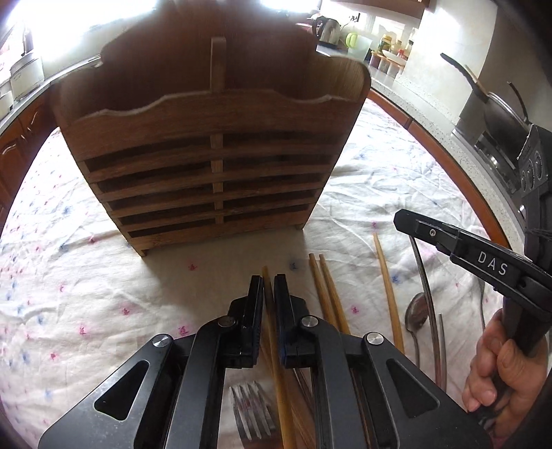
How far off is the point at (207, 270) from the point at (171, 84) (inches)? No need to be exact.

5 in

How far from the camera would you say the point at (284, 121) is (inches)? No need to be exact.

4 in

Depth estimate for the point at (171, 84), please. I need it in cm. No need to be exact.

10 cm

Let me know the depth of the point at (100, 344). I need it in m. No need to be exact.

0.10 m

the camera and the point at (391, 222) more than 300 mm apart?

Nope

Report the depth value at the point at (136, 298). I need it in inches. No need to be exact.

5 in

